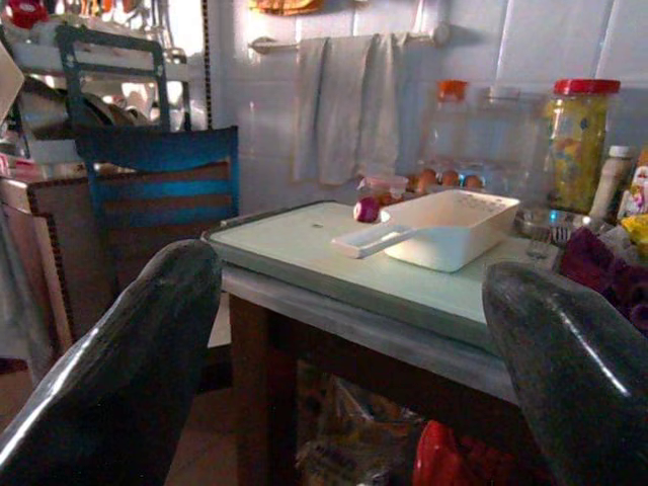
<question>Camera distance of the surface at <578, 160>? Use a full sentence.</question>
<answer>The z-distance from the camera to the surface at <578, 160> is 74.8 centimeters.</answer>
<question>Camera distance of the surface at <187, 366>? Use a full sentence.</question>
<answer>The z-distance from the camera to the surface at <187, 366> is 7.8 centimeters.</answer>
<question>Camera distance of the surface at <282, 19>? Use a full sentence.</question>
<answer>The z-distance from the camera to the surface at <282, 19> is 114.9 centimeters.</answer>
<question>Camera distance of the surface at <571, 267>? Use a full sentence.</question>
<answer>The z-distance from the camera to the surface at <571, 267> is 42.3 centimeters.</answer>
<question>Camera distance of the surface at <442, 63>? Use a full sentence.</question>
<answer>The z-distance from the camera to the surface at <442, 63> is 94.0 centimeters.</answer>
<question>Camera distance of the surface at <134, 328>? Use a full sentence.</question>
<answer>The z-distance from the camera to the surface at <134, 328> is 6.5 centimeters.</answer>
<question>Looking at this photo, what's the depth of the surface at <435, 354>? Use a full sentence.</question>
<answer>The surface at <435, 354> lies at roughly 32.5 centimeters from the camera.</answer>
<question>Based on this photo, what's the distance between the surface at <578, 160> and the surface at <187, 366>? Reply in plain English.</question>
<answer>Straight-line distance, the surface at <578, 160> to the surface at <187, 366>: 84.6 centimeters.</answer>
